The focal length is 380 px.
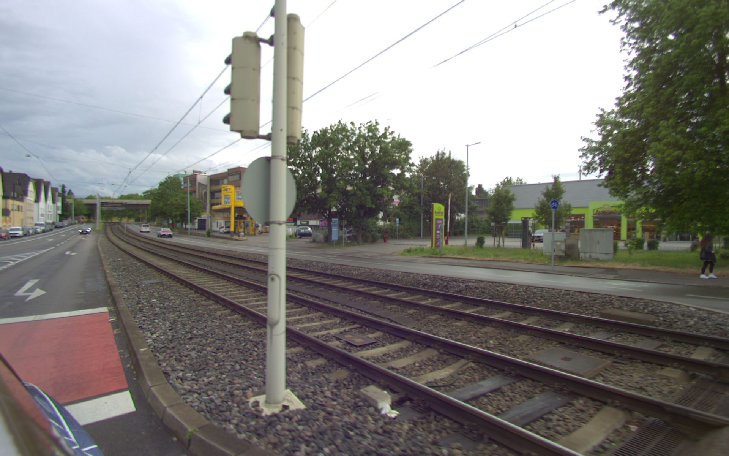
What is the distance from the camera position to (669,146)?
13.5 metres

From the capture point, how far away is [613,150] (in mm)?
16231

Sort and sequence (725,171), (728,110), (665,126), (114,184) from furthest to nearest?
(114,184), (725,171), (665,126), (728,110)

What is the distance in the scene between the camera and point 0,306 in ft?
25.3

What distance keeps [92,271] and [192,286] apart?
5781 millimetres

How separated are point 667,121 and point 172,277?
20.3 m

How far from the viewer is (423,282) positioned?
36.9ft

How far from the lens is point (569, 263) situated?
1802 cm

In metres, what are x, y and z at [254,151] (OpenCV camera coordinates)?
(-0.84, -0.59, 3.05)

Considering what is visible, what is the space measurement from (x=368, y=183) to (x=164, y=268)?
21295 millimetres

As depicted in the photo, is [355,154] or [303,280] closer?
[303,280]

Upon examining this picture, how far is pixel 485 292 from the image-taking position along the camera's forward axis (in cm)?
958

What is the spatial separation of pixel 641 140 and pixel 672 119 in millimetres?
2842

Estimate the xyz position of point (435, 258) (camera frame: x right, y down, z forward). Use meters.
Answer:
(4.71, 1.91, 23.21)

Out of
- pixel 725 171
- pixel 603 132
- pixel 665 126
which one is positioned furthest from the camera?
pixel 603 132

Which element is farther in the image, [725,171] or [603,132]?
[603,132]

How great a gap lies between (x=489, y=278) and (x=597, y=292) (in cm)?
343

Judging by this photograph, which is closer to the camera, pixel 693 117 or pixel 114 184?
pixel 693 117

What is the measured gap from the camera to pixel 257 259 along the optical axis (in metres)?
21.4

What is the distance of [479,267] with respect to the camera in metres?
18.5

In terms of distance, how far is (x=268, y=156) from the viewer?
322 centimetres

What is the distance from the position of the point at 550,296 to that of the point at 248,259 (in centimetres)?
1630

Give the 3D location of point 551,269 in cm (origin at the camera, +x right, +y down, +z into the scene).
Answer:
(856, 185, 1684)
